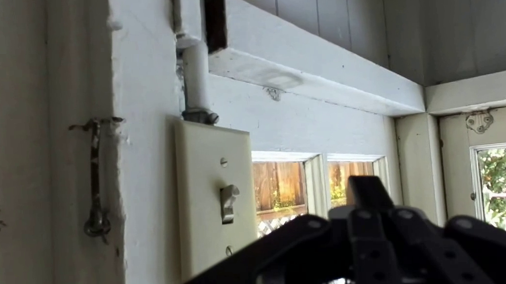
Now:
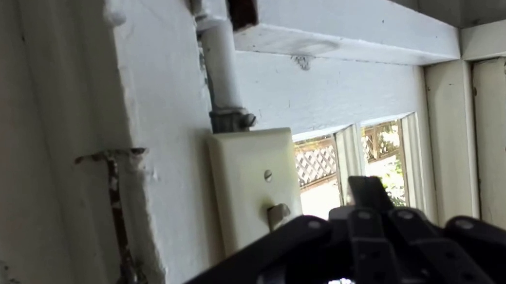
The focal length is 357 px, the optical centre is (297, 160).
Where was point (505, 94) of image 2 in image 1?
[468, 145]
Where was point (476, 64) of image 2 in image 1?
[441, 119]
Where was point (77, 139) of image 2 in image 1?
[73, 112]
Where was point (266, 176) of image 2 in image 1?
[221, 162]
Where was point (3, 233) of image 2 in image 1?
[1, 182]
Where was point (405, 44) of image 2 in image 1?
[366, 88]
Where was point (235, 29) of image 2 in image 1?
[210, 52]
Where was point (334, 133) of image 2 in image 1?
[303, 162]
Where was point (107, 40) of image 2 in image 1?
[106, 39]
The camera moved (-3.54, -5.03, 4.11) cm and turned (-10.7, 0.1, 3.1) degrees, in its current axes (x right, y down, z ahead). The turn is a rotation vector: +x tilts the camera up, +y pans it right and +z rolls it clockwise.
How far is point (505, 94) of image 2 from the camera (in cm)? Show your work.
In image 1: (468, 145)
Lens distortion: small
With the camera's turn undone = (468, 145) rotated by (10.7, -0.1, -3.1) degrees = (469, 67)
Disparity in x = 469 - 505 = -36 px
Pixels from centre = 469 - 297 = 172 px
Depth = (focal length * move right - pixels from centre * move ahead) / disparity = (357 * (-3.54) - 172 * 4.11) / (-36) = (-1263.78 - 706.92) / (-36) = -1970.7 / (-36) = 54.7 cm
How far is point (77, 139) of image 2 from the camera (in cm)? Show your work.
In image 1: (73, 112)
Lens distortion: small
With the camera's turn undone = (73, 112) rotated by (10.7, -0.1, -3.1) degrees = (59, 55)
Disparity in y = 55 - 139 = -84 px
Pixels from centre = 55 - 160 = -105 px
Depth = (focal length * move down - pixels from centre * move ahead) / disparity = (357 * (-5.03) - (-105) * 4.11) / (-84) = (-1795.71 - (-431.55)) / (-84) = -1364.16 / (-84) = 16.2 cm
